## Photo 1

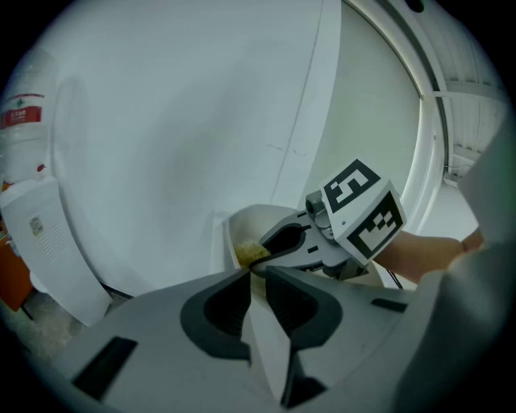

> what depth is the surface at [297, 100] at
257mm.
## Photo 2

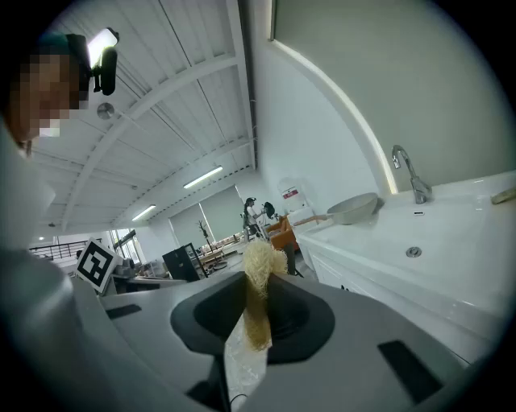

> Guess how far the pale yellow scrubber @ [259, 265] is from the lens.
95mm.
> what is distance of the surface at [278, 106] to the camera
1124mm.
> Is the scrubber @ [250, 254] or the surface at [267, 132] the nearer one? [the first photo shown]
The scrubber @ [250, 254].
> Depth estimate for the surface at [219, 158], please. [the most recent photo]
3009mm.
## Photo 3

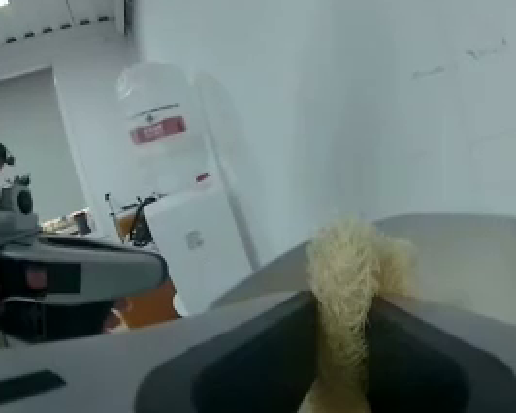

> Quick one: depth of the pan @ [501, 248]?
211mm.
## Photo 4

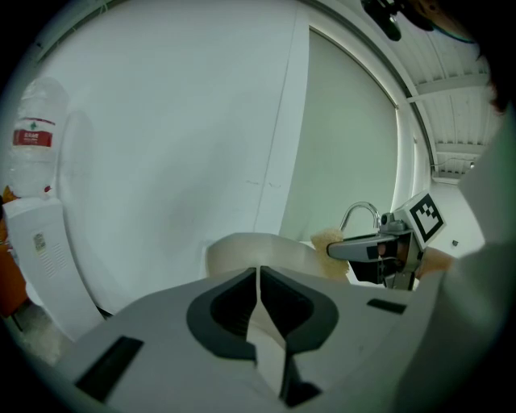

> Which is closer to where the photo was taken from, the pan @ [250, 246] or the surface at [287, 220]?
The pan @ [250, 246].
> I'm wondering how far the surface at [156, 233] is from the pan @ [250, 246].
310mm.
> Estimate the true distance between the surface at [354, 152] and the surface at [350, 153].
40mm.
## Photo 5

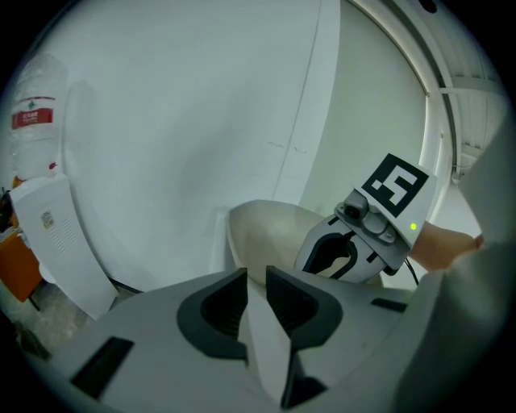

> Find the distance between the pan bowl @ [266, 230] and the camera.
318mm.
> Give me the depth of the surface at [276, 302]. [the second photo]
82mm.
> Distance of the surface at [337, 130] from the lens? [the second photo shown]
628mm.
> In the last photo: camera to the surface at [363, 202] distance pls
103mm.
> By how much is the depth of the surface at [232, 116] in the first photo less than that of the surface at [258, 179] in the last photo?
94mm.
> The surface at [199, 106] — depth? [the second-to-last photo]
288mm.
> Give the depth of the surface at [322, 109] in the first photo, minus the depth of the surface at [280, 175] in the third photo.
-417mm.
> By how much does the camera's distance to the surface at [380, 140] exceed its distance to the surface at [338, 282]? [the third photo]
250mm.
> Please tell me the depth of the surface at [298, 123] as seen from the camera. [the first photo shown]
284mm.
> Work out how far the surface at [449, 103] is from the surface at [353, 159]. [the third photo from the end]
190mm.
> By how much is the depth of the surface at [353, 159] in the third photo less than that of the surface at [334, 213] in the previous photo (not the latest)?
239mm.
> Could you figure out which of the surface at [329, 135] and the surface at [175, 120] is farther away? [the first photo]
The surface at [329, 135].
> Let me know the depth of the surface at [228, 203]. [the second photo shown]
4215mm.
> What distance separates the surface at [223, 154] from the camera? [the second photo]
2734mm.
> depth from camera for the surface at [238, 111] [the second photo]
1876mm.
